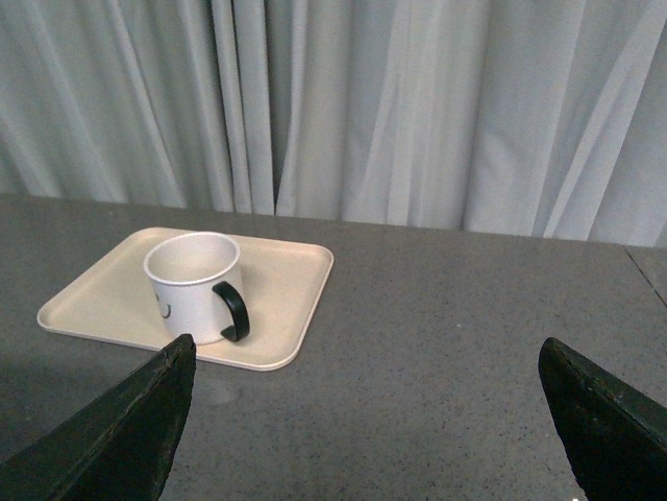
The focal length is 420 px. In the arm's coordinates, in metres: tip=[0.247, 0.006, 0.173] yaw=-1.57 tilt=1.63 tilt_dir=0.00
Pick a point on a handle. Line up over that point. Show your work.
Handle: pixel (237, 331)
Spot straight below the gripper: below the picture
Offset right in the picture ≈ -0.104 m
Offset up in the picture ≈ 0.243 m
Picture right, in the arm's axes = (cos(yaw), sin(yaw)) = (cos(-1.57), sin(-1.57)) = (0.001, -1.000)
Picture up, in the arm's axes = (-sin(yaw), cos(yaw)) = (1.000, 0.001)
Move = offset right · picture right + offset up · picture up = -0.104 · (0.001, -1.000) + 0.243 · (1.000, 0.001) = (0.243, 0.104) m
New position = tip + move = (0.247, 0.006) + (0.243, 0.104) = (0.490, 0.110) m
Distance to move = √(0.243² + 0.104²) = 0.264 m
Lined up before the move (within 0.02 m)? 0.264 ≥ 0.02, so no
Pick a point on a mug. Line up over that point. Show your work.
Mug: pixel (193, 270)
Spot straight below the gripper: below the picture
Offset right in the picture ≈ -0.167 m
Offset up in the picture ≈ 0.325 m
Picture right, in the arm's axes = (cos(yaw), sin(yaw)) = (cos(-1.57), sin(-1.57)) = (0.001, -1.000)
Picture up, in the arm's axes = (-sin(yaw), cos(yaw)) = (1.000, 0.001)
Move = offset right · picture right + offset up · picture up = -0.167 · (0.001, -1.000) + 0.325 · (1.000, 0.001) = (0.325, 0.167) m
New position = tip + move = (0.247, 0.006) + (0.325, 0.167) = (0.572, 0.173) m
Distance to move = √(0.325² + 0.167²) = 0.365 m
Lined up before the move (within 0.02 m)? 0.365 ≥ 0.02, so no
